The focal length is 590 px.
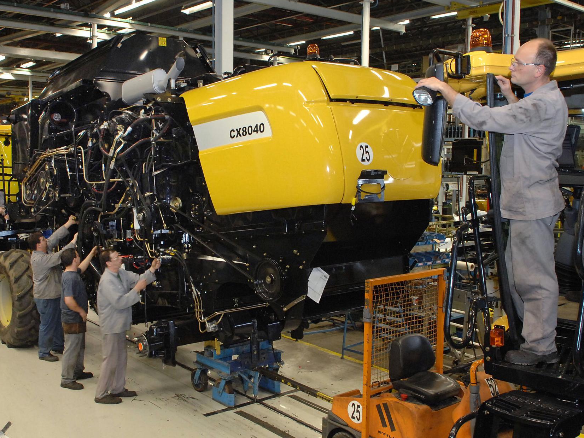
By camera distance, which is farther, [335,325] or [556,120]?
[335,325]

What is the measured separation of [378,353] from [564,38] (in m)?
14.2

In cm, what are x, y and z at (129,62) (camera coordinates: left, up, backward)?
(160, 154, -569)

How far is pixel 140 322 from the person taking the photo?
5.42 metres

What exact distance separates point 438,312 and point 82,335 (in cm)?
332

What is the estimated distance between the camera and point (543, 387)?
2.74 m

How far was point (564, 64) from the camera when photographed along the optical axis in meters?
2.75

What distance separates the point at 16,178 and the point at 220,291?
12.8 ft

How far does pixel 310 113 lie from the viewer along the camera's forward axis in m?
3.40

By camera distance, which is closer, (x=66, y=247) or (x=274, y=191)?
(x=274, y=191)

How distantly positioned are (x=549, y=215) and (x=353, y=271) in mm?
1613

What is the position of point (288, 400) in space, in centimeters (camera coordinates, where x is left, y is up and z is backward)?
(4, -161, -520)

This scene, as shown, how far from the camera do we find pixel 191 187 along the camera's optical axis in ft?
14.6

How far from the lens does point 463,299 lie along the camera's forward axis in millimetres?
6754

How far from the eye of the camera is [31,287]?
20.7 ft

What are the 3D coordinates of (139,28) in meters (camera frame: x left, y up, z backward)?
(3.51, 4.37, -13.32)

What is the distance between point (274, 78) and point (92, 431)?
3.08m

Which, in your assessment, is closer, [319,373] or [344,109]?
[344,109]

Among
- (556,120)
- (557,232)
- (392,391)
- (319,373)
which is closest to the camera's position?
(556,120)

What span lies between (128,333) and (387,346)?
326 centimetres

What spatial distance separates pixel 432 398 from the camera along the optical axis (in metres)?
3.58

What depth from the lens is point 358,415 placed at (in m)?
3.89

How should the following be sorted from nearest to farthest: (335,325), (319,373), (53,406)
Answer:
(53,406) → (319,373) → (335,325)
